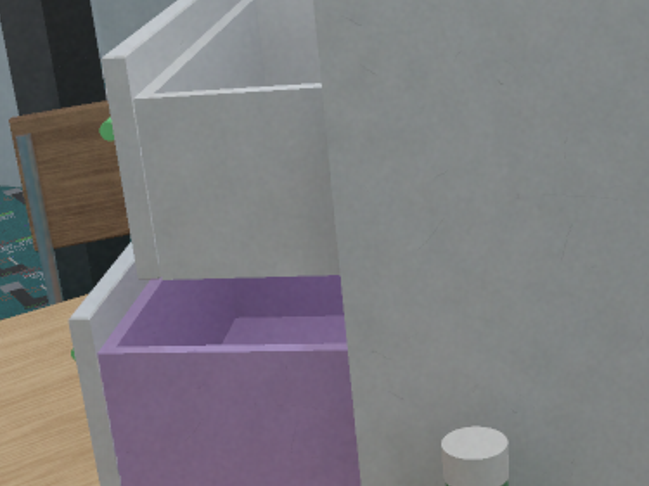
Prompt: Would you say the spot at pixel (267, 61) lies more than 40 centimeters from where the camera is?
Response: yes

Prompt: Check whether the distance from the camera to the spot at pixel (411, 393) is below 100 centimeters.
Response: yes

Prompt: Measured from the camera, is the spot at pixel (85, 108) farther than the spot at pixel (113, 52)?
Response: yes

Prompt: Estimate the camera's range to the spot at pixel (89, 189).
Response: Maybe 236 centimeters.

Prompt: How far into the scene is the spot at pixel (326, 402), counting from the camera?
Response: 67 centimeters, roughly.

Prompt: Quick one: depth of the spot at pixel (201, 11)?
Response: I'd say 75 centimeters.

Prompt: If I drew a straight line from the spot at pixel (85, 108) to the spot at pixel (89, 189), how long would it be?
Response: The distance is about 15 centimeters.

